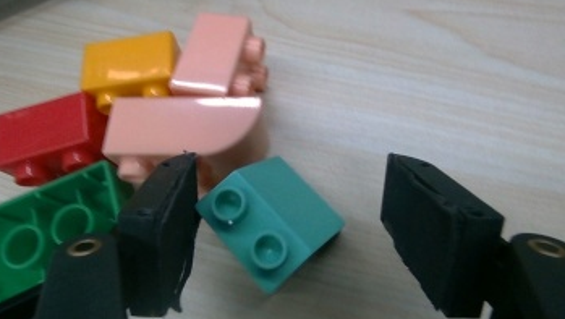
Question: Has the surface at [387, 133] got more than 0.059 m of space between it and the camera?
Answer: yes

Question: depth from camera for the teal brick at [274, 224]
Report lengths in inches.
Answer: About 3.6 in.

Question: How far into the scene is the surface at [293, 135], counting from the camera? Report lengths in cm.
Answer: Roughly 13.7 cm.

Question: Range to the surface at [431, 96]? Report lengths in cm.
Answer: Roughly 14.1 cm from the viewpoint.

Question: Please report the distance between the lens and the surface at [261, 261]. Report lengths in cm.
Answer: Close to 8.7 cm.

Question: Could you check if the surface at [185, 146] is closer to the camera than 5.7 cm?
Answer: no

